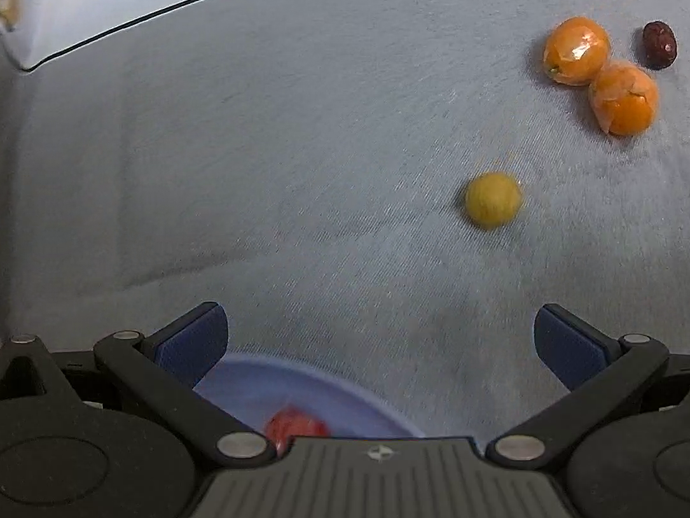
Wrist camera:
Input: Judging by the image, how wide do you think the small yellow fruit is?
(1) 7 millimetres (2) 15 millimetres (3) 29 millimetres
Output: 3
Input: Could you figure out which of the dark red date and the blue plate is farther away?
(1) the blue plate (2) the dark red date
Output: 2
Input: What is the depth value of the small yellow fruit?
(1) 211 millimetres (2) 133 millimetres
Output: 1
